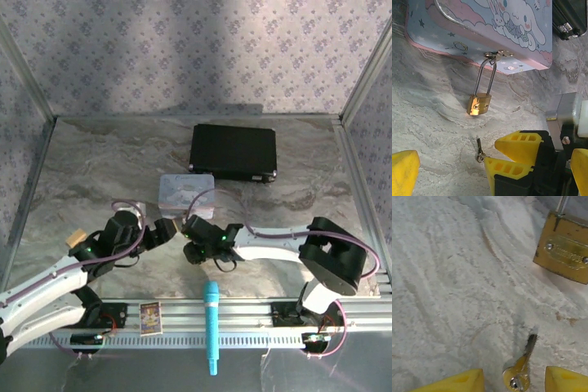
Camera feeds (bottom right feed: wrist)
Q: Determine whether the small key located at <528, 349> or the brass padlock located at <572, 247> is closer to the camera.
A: the brass padlock
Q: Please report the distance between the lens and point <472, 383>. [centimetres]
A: 7.6cm
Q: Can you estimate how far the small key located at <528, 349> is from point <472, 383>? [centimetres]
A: 4.5cm
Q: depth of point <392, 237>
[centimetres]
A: 14.1cm
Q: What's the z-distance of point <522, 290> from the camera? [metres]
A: 0.114m
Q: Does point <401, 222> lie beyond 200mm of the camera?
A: no
